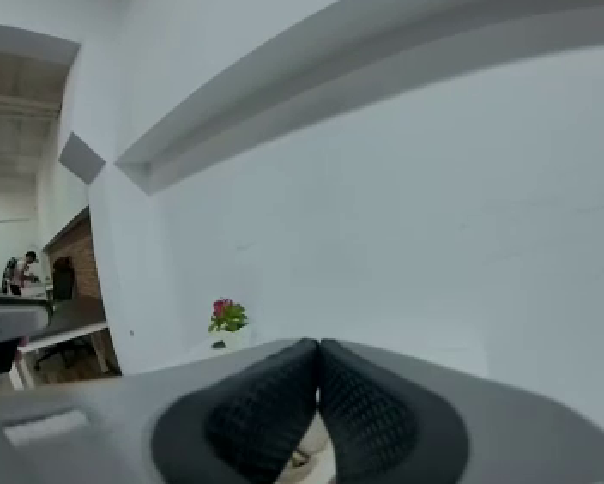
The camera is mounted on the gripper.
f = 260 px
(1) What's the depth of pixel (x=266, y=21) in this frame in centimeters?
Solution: Around 44.2 centimeters
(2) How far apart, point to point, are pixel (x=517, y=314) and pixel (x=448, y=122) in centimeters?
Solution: Around 41.6 centimeters
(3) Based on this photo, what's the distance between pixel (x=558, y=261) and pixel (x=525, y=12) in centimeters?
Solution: Around 51.6 centimeters
